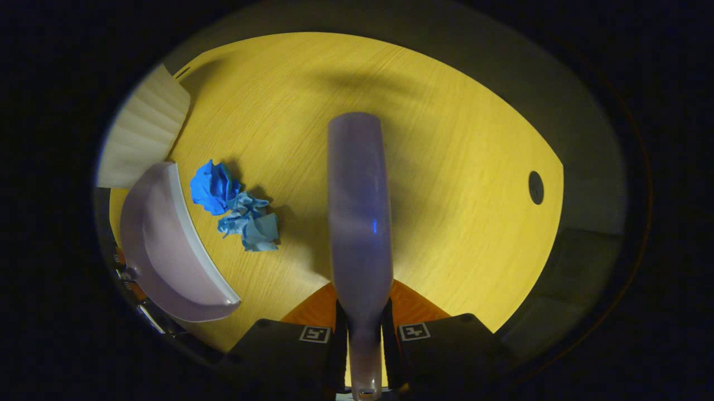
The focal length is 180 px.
Prompt: Depth estimate for the spot at pixel (225, 196), please. Don't use digits.
Response: twelve centimetres

Prompt: dist the spot at pixel (235, 153) to the spot at pixel (495, 269)? Don't use digits.
Response: thirty-two centimetres

Prompt: Depth reading at the spot at pixel (289, 264)? Don't use digits.
Response: fourteen centimetres

Prompt: In this image, which is closer: the spot at pixel (495, 269) or the spot at pixel (235, 153)?
Response: the spot at pixel (235, 153)

Prompt: Tell me the distance from the viewpoint to the spot at pixel (271, 206). Don't use digits.
Response: fourteen centimetres

Prompt: I'd like the distance from the camera to the spot at pixel (250, 180). Don't use digits.
Response: thirteen centimetres

Prompt: Depth of the spot at pixel (424, 152) from the viewer? Don't use digits.
Response: fourteen centimetres

